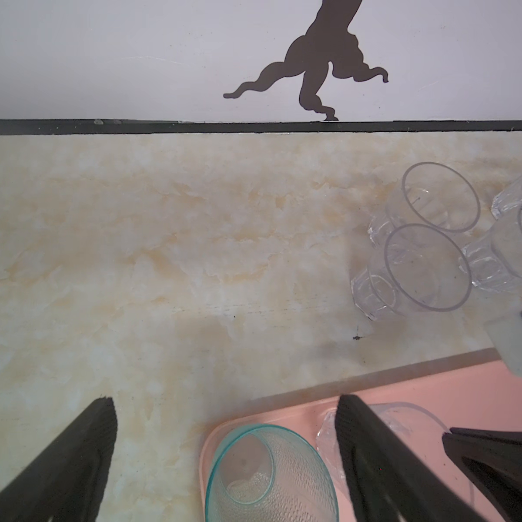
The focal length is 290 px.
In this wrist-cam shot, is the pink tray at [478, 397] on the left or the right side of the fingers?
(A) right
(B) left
(A)
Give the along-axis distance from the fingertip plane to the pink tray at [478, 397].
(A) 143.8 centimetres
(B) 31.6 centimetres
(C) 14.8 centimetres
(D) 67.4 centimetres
(C)
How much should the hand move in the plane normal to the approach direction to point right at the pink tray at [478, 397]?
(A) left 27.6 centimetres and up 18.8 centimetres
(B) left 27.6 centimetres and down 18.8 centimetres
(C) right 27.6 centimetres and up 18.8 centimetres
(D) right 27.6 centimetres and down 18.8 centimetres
(D)
